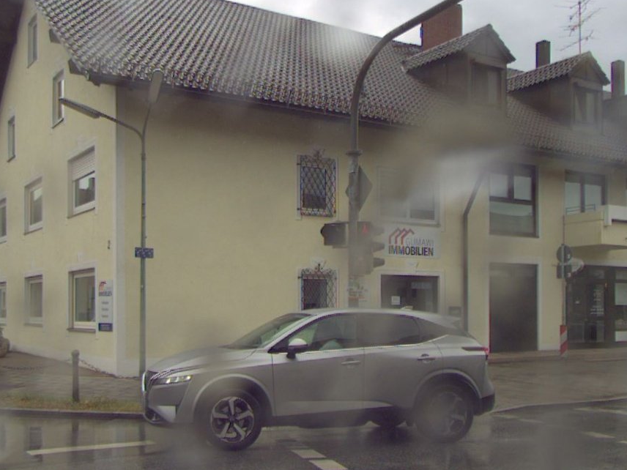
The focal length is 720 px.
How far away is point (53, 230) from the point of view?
18364mm

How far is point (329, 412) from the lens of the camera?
27.1 feet

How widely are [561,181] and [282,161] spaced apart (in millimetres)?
11081

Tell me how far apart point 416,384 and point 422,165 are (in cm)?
1270

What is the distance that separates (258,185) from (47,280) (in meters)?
6.37

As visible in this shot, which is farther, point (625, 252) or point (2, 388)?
point (625, 252)

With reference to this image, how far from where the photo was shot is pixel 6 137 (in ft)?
75.4

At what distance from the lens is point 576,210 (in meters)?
23.9

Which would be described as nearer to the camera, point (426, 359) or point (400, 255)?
point (426, 359)

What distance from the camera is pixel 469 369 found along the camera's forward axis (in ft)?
30.0

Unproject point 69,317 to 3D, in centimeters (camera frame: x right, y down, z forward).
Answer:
(-615, 198, 1752)

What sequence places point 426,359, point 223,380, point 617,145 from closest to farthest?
point 223,380, point 426,359, point 617,145

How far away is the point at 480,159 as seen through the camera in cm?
2102

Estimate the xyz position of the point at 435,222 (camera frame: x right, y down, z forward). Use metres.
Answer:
(3.33, -0.30, 21.03)

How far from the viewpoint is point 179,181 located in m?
16.2

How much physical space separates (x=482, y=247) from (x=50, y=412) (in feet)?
48.2

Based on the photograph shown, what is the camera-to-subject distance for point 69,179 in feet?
58.4

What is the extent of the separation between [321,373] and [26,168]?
15.3 meters

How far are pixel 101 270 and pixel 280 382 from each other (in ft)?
28.0

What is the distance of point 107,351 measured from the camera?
15.1 m

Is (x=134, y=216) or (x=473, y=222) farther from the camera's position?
(x=473, y=222)

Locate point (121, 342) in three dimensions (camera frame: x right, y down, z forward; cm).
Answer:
(-414, 222, 1506)

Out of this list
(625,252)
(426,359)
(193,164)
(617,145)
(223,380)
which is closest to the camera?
(223,380)
